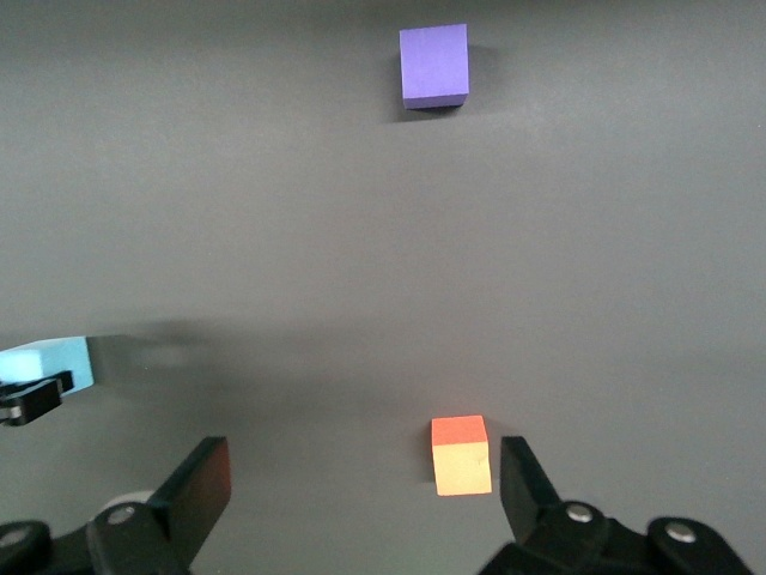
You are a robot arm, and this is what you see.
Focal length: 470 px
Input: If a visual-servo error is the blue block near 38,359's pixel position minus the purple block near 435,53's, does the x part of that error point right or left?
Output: Left.
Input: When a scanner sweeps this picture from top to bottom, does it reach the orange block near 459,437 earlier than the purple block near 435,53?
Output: No.
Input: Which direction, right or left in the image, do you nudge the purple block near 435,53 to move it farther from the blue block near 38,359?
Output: Right.
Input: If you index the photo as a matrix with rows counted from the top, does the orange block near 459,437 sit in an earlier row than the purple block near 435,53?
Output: No.
